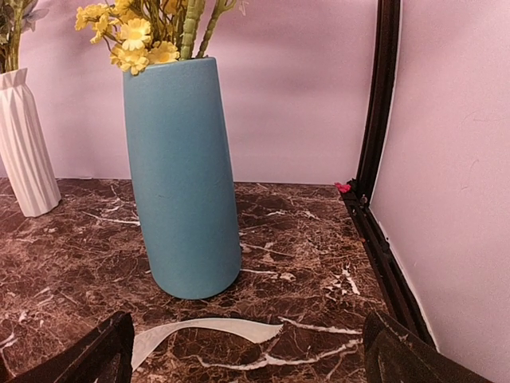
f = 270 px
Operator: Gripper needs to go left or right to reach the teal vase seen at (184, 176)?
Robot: For the teal vase seen at (184, 176), it's left.
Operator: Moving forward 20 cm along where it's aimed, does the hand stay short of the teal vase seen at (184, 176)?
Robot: no
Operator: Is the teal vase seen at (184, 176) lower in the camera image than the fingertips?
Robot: No.
